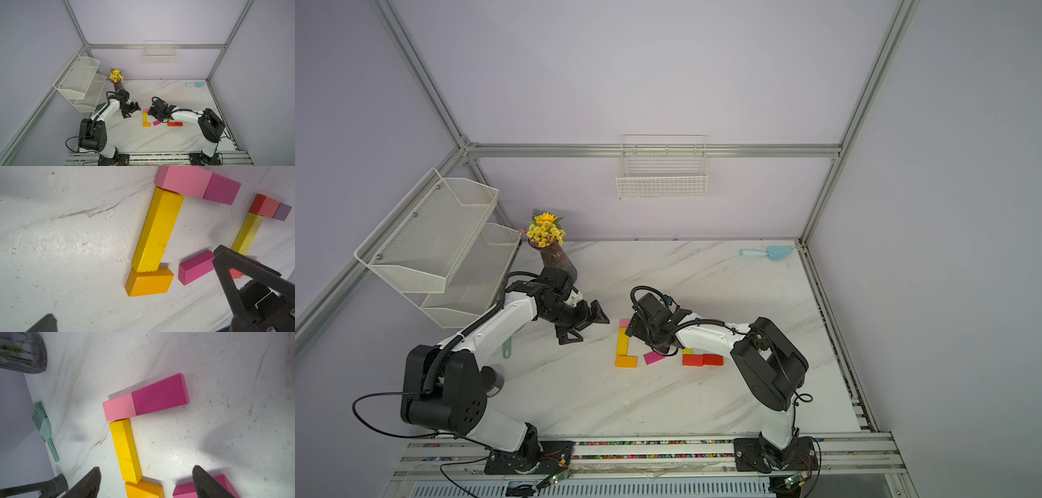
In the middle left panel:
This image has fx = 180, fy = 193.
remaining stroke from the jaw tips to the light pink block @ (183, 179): 11.1 centimetres.
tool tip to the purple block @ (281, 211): 34.8 centimetres.
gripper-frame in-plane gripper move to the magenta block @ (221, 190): Right 9.1 centimetres and up 2.8 centimetres.
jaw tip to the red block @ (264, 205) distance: 27.7 centimetres.
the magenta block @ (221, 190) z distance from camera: 20.9 centimetres.
